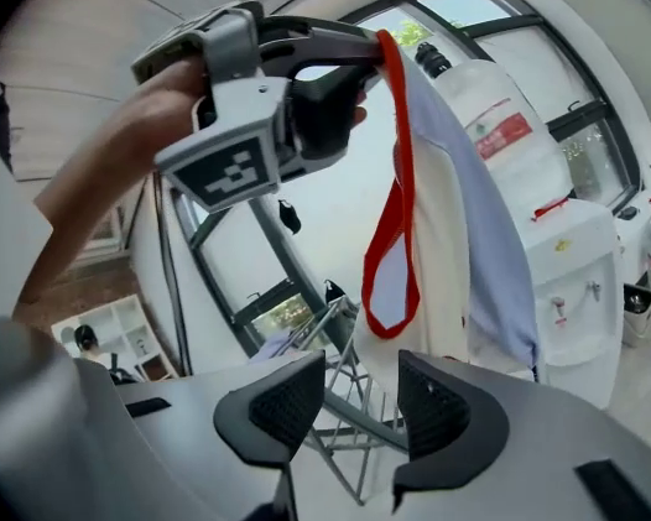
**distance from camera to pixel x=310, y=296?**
approximately 118cm

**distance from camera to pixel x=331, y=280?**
approximately 122cm

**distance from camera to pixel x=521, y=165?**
approximately 25cm

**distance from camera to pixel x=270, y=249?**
approximately 132cm

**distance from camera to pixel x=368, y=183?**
approximately 101cm

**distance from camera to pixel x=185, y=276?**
approximately 150cm

